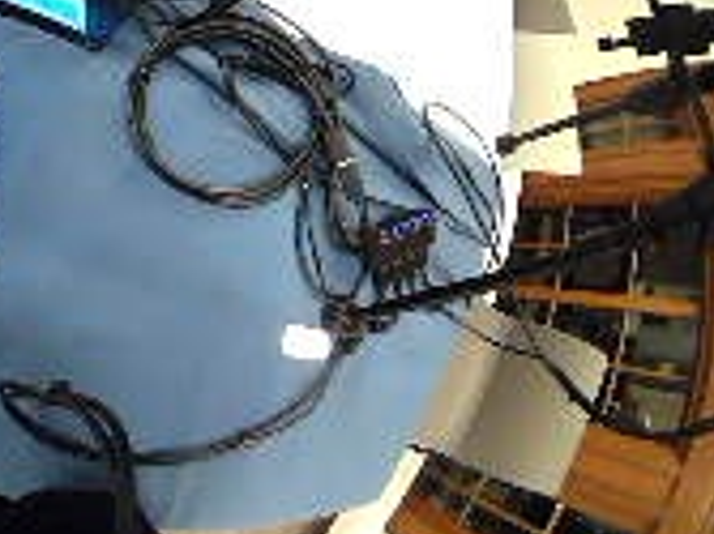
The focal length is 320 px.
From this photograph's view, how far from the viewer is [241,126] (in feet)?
0.777

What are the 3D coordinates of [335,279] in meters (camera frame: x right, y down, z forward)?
(-0.019, 0.012, 0.295)

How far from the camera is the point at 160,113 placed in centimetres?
19.9

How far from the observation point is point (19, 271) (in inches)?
5.38

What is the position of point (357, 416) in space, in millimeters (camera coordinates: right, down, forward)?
(6, 152, 317)

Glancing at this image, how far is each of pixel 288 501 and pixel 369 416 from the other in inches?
4.74

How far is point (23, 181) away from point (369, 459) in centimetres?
41.4

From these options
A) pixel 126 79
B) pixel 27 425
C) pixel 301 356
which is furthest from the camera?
pixel 301 356

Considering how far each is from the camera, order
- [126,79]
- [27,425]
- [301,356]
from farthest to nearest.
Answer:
[301,356] > [126,79] > [27,425]

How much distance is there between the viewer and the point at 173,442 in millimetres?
203

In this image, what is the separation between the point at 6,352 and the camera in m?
0.130

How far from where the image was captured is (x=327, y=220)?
0.288 metres

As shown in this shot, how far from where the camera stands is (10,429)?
0.411 ft

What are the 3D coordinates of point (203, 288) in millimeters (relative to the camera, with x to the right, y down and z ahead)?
(-111, 16, 218)

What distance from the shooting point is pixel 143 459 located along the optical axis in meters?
0.184

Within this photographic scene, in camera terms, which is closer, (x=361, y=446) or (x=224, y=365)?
(x=224, y=365)

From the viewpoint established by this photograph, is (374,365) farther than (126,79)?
Yes

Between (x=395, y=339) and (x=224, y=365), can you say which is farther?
(x=395, y=339)

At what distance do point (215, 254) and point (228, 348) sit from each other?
0.246 ft

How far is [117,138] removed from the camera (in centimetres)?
18.0

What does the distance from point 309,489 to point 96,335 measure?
251 mm

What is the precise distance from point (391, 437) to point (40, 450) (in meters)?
0.345

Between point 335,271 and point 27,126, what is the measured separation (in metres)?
0.282
